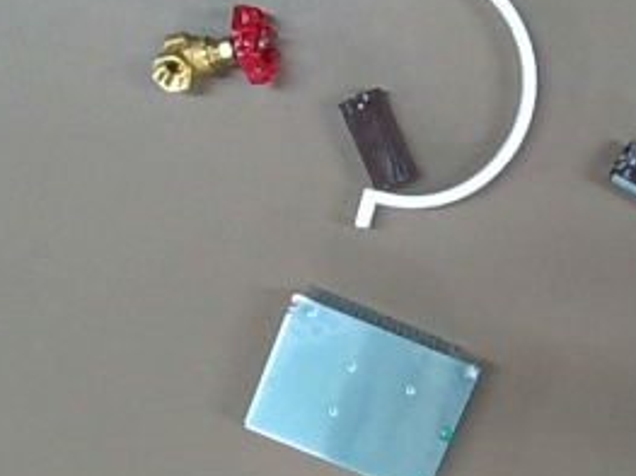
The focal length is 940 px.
**Are the camera and the red-handled brass valve at (218, 54) separated by more than 0.33 m? (Y/N)**
Y

**Depth of the point at (226, 433) from the viewer?**
0.672 m

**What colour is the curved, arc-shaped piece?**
The curved piece is white.

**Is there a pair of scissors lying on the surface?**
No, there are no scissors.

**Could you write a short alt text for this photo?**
A valve, a dark cylindrical part, a curved strip and a flat metal box lie spread out on a plain grey-brown surface.

**camera to the grey metal box at (361, 395) distance pls**
0.614 m

